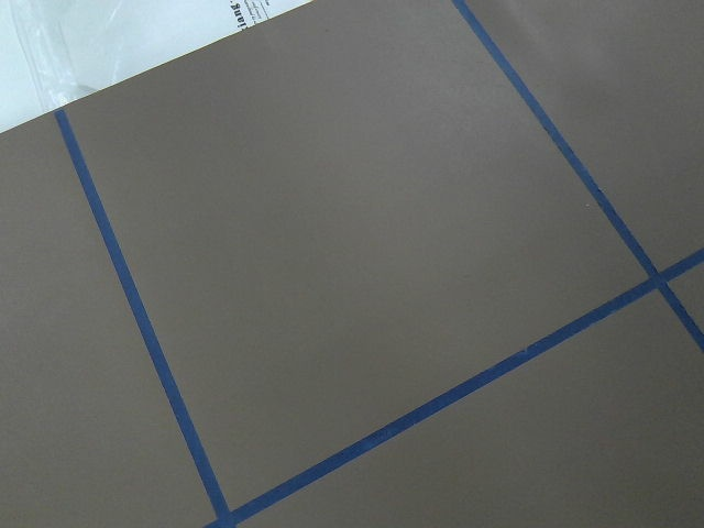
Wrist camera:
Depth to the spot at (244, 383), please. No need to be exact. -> 0.41 metres.
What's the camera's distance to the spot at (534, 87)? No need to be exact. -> 0.49 metres.
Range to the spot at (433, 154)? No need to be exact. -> 0.47 metres.
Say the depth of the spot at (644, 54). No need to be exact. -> 0.50 metres.
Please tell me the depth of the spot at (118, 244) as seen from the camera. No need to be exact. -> 0.44 metres.
